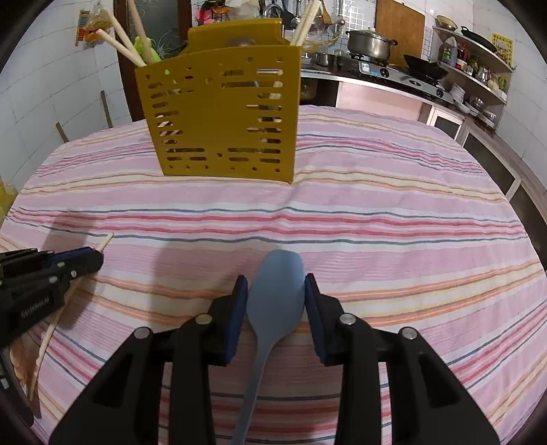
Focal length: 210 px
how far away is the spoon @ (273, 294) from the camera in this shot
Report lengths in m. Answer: It's roughly 0.108 meters from the lens.
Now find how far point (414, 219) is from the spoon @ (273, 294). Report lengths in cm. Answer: ~15.3 centimeters
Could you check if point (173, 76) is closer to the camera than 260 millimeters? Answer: yes
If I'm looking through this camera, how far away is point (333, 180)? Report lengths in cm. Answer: Maybe 20.0 centimeters.
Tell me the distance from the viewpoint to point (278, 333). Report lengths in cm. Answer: Maybe 9.8 centimeters.
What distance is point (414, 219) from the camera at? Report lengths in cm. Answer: Around 16.9 centimeters.
